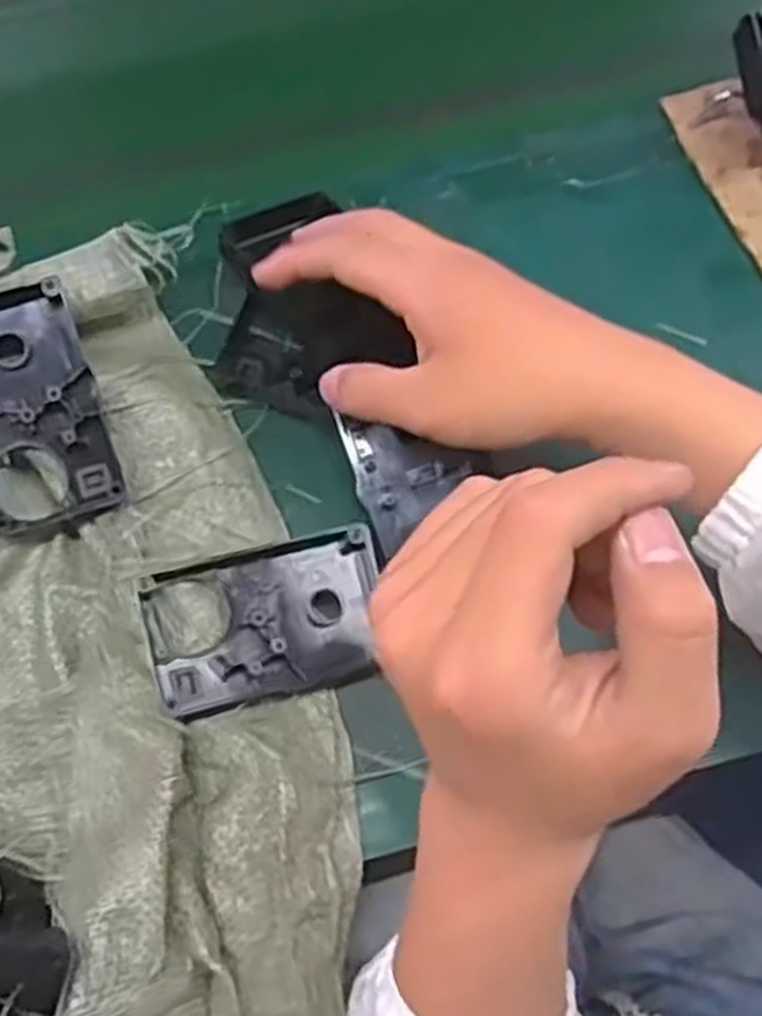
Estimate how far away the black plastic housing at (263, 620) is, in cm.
40.0
